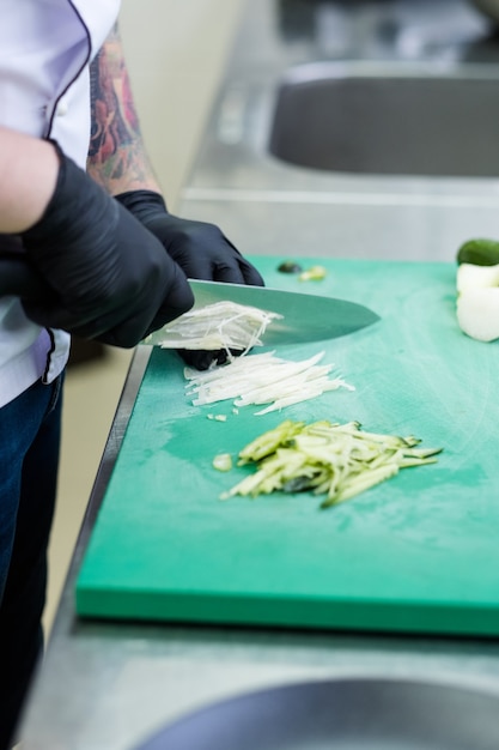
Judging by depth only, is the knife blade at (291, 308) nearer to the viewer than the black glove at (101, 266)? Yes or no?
no

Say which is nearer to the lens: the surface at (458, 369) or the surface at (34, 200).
the surface at (34, 200)

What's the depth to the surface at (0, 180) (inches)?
approx. 39.2 inches

